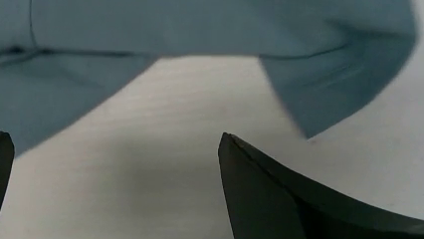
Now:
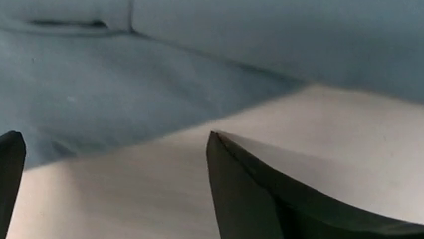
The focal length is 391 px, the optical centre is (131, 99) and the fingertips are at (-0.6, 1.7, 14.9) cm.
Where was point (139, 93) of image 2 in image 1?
[56, 92]
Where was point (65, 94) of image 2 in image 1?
[6, 104]
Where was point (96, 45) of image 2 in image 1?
[21, 67]
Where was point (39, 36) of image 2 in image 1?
out of view
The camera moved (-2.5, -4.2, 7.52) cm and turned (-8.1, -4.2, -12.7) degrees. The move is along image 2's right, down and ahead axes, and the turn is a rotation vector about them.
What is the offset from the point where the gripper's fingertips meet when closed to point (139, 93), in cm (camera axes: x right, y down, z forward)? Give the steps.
Match in image 1: (56, 92)
Lens distortion: small
Corrected for the turn = (56, 92) rotated by (8.1, 4.2, 12.7) degrees = (94, 24)
Disparity in y = 24 - 93 = -69 px
Pixels from centre = 24 - 99 = -75 px
Depth = (focal length · move down - pixels from centre · move ahead) / disparity = (391 · (-4.2) - (-75) · 7.52) / (-69) = (-1642.2 - (-564)) / (-69) = -1078.2 / (-69) = 15.6 cm
Right of the camera = (x - centre x) · depth / focal length = (139 - 131) · 15.6 / 391 = 0.3 cm
Down from the camera = (y - centre y) · depth / focal length = (93 - 99) · 15.6 / 391 = -0.2 cm
From the fingertips = (right, down, depth) - fingertips = (0.3, -0.2, 15.6) - (-0.6, 1.7, 14.9) = (0.9, -1.9, 0.7) cm
Between the fingers? no
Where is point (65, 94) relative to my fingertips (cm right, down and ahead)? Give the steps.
Match in image 1: (6, 104)
Lens distortion: small
Corrected for the turn = (6, 104) rotated by (8.1, 4.2, 12.7) degrees = (43, 25)
Disparity in y = 25 - 94 = -69 px
Pixels from centre = 25 - 99 = -74 px
Depth = (focal length · move down - pixels from centre · move ahead) / disparity = (391 · (-4.2) - (-74) · 7.52) / (-69) = (-1642.2 - (-556.48)) / (-69) = -1085.72 / (-69) = 15.7 cm
Right of the camera = (x - centre x) · depth / focal length = (65 - 131) · 15.7 / 391 = -2.7 cm
Down from the camera = (y - centre y) · depth / focal length = (94 - 99) · 15.7 / 391 = -0.2 cm
From the fingertips = (right, down, depth) - fingertips = (-2.7, -0.2, 15.7) - (-0.6, 1.7, 14.9) = (-2.1, -1.9, 0.8) cm
Between the fingers? no
